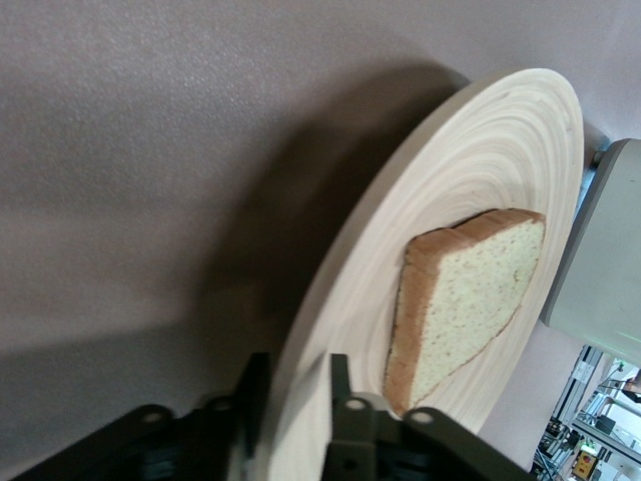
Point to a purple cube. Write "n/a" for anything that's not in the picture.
n/a
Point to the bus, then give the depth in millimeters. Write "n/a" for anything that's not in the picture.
n/a
Which sits closer to the camera, the spot at pixel column 366, row 242 or the toast, in this frame? Write "n/a" for anything that's not in the picture.
The spot at pixel column 366, row 242
Is it the case that the spot at pixel column 338, row 306 lies farther from the camera than the spot at pixel column 299, row 305? Write 1 for yes and 0 for no.
0
The spot at pixel column 371, row 229 from the spot at pixel column 108, row 278, distance?
Approximately 83 mm
